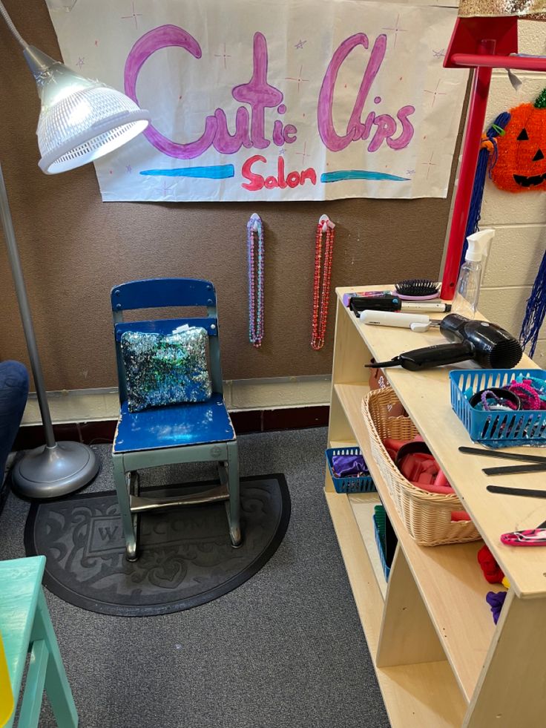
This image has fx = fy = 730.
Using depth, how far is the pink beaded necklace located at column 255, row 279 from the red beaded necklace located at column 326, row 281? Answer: 21 centimetres.
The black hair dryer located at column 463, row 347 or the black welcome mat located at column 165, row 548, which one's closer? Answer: The black hair dryer.
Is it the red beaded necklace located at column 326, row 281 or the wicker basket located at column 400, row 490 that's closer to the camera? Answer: The wicker basket.
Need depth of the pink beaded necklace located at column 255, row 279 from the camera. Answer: 211 centimetres.
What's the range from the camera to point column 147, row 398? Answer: 191 centimetres.
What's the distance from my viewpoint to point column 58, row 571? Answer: 187 centimetres.
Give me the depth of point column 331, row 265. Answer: 212 centimetres.
